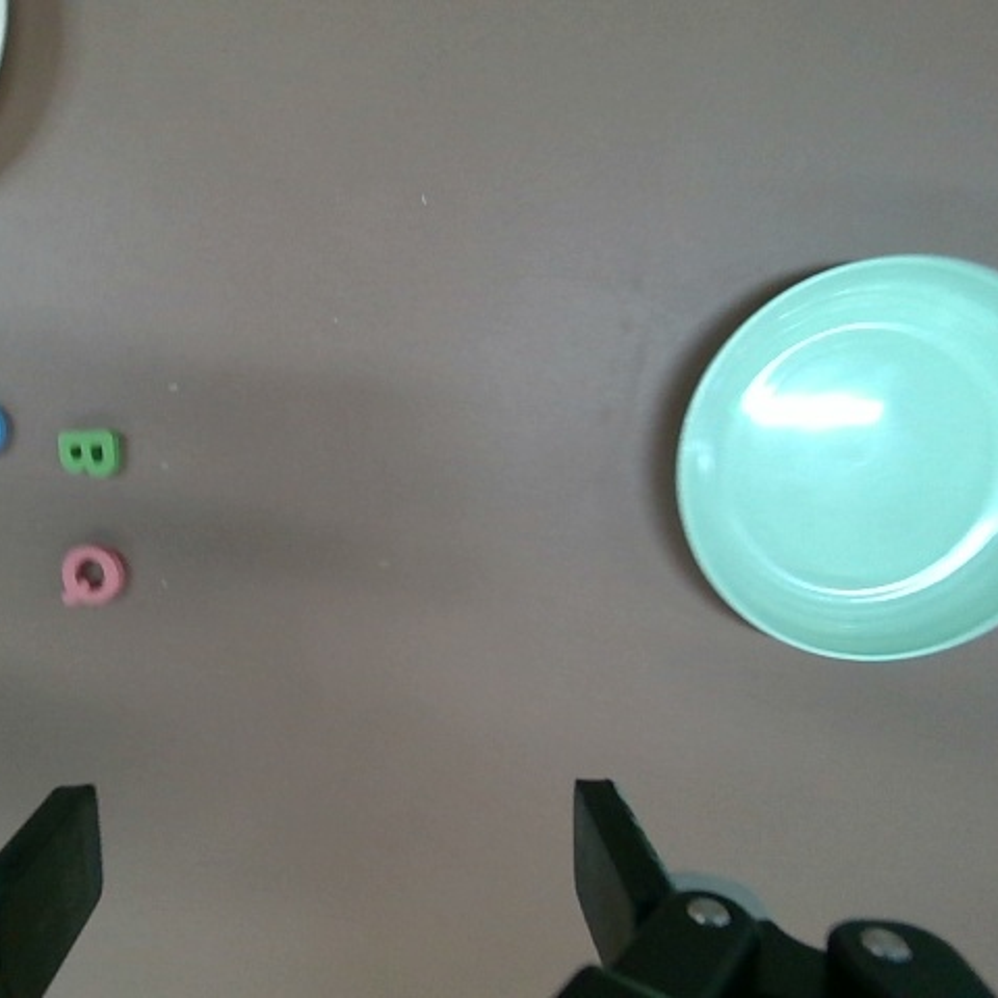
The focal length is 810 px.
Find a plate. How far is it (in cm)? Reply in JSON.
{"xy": [863, 456], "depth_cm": 40.6}
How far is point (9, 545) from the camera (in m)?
0.45
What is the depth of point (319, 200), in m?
0.41
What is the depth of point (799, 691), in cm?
43.1
